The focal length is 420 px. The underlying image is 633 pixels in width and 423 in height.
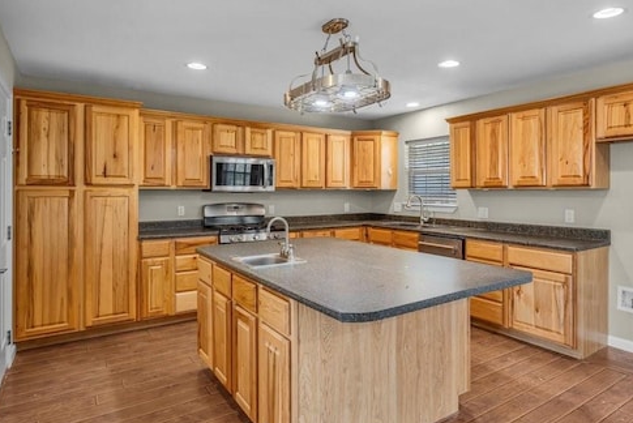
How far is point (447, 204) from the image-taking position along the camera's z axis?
5243 mm

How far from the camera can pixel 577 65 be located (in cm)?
354

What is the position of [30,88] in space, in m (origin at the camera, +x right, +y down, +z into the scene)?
(-2.77, -1.21, 4.20)

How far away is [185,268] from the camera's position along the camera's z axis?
450 cm

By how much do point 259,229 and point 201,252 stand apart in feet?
6.36

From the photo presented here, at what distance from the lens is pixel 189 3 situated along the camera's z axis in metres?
2.49

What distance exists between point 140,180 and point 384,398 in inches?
134

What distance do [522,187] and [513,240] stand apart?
0.62 metres

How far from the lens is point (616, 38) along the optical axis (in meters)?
2.86

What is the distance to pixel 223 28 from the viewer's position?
9.39 feet

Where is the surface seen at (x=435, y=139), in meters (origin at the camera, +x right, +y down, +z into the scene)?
(1.57, -0.96, 5.40)

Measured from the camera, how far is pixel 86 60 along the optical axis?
3.66 meters

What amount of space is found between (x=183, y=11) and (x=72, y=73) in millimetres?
2097

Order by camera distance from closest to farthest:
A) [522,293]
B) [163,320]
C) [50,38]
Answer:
[50,38], [522,293], [163,320]

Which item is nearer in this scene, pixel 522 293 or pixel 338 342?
pixel 338 342

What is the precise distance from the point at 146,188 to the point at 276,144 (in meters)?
1.60

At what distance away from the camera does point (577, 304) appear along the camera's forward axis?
10.8 ft

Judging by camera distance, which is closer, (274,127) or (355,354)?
(355,354)

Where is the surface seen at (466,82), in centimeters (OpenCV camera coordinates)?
(156, -133, 418)

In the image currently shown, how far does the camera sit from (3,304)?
332cm

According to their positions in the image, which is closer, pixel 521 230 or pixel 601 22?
pixel 601 22

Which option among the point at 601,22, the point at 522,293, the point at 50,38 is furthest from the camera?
the point at 522,293

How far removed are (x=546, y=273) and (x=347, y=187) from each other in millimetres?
3007
